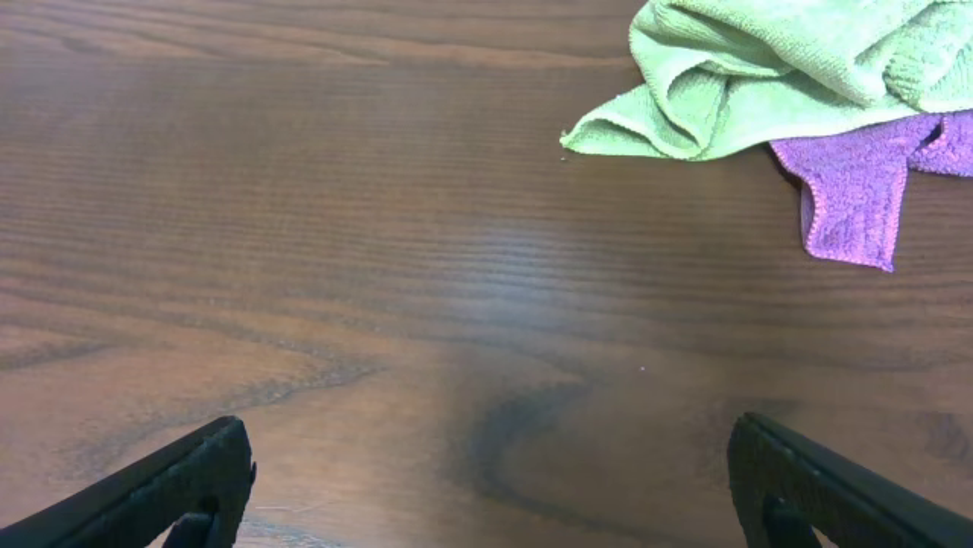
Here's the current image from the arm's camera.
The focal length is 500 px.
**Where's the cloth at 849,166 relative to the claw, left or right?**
right

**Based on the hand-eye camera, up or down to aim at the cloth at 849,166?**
up

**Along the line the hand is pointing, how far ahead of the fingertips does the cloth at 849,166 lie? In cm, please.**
13.8

